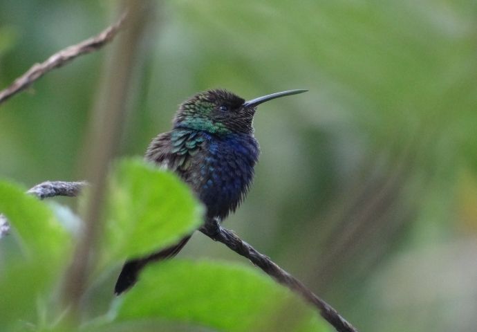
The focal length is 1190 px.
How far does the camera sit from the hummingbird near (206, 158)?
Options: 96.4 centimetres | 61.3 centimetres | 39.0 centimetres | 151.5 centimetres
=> 39.0 centimetres
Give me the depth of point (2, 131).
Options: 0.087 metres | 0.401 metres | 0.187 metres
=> 0.401 metres
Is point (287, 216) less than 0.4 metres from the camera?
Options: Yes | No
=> No
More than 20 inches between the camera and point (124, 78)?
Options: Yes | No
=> No
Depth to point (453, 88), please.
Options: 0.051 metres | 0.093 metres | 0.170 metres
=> 0.170 metres
